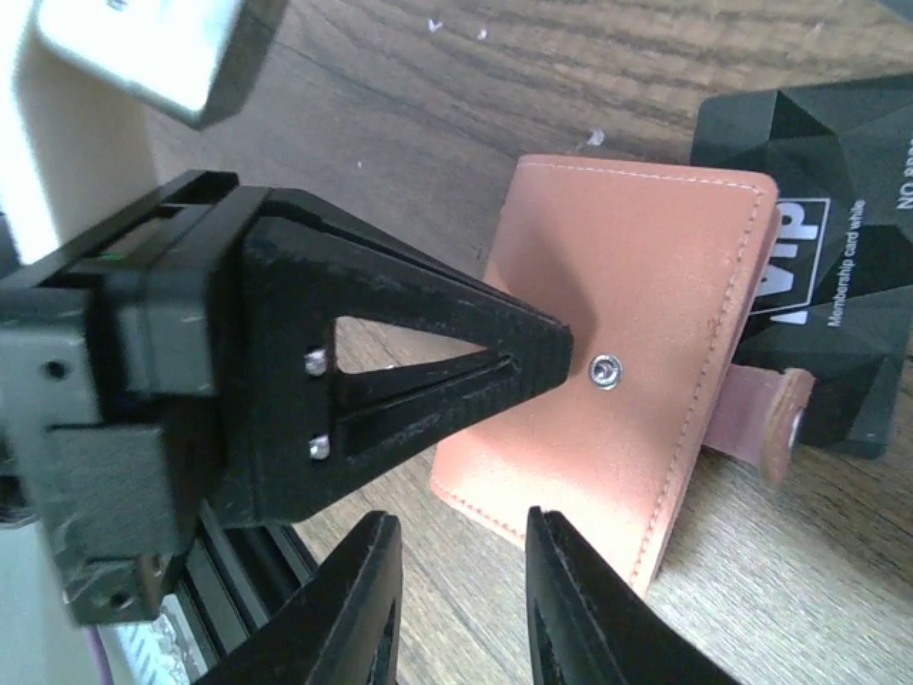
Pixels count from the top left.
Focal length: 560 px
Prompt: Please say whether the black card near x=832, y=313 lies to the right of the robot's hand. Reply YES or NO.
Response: YES.

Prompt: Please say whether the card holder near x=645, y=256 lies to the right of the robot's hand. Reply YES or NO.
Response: YES.

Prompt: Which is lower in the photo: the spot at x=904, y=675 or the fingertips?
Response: The spot at x=904, y=675.

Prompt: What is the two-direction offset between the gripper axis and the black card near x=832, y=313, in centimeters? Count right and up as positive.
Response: 8.5, 2.4

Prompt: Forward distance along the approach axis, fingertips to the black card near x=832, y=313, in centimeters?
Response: 4.7

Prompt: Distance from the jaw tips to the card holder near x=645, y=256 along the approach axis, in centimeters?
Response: 6.1

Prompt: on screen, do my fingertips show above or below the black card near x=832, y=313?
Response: Below.

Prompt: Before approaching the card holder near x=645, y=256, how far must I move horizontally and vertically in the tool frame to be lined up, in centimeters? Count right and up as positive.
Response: 4.5, 3.3

